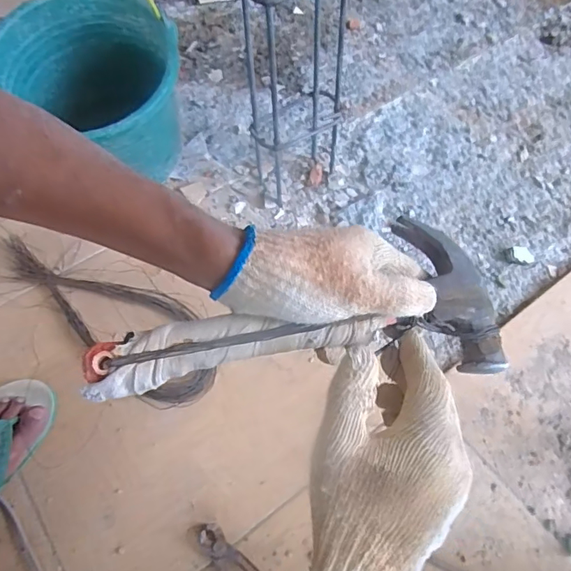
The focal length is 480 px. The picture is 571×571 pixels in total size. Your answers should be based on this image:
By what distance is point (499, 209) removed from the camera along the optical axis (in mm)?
840

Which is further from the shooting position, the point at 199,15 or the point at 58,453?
the point at 199,15

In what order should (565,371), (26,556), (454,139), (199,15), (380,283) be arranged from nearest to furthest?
(380,283)
(26,556)
(565,371)
(454,139)
(199,15)

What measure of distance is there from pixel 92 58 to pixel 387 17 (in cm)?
66.7

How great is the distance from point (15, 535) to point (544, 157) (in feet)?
3.35

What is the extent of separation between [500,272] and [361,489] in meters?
0.62

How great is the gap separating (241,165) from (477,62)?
1.841 ft

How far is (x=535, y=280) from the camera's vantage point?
0.78 m

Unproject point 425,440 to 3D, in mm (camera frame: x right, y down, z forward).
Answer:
(80, 89, 275)

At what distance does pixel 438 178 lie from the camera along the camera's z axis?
884 mm

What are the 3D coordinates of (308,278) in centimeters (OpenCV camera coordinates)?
(1.4, -0.5, 30.0)

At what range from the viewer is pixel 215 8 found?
1.10 m

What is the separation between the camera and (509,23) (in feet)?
3.55

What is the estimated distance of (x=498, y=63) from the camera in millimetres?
1018

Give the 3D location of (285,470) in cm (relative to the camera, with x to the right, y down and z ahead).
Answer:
(0.0, 24.1, 62.8)

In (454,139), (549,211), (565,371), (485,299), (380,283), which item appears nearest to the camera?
(380,283)

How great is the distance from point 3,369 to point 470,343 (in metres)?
0.63

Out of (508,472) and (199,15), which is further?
(199,15)

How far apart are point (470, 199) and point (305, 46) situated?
20.12 inches

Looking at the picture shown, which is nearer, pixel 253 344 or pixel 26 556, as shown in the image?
pixel 253 344

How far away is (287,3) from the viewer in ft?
3.52

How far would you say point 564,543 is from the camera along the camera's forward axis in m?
0.58

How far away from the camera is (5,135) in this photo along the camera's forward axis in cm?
30.2
